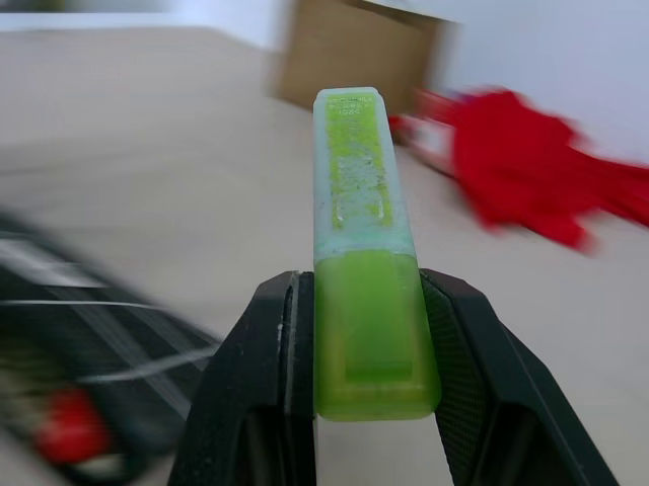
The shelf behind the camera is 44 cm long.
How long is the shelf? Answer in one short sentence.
The shelf is 44 cm long.
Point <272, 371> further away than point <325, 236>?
Nope
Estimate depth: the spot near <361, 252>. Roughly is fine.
Around 9 centimeters
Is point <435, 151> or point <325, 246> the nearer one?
Point <325, 246>
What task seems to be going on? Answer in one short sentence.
A gripper is holding up a small green and clear object, perhaps to move it somewhere.
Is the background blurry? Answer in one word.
Yes
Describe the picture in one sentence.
A black gripper holds a green and translucent object above a pale surface, with a red cloth-like item and a brown cardboard box blurred in the background.
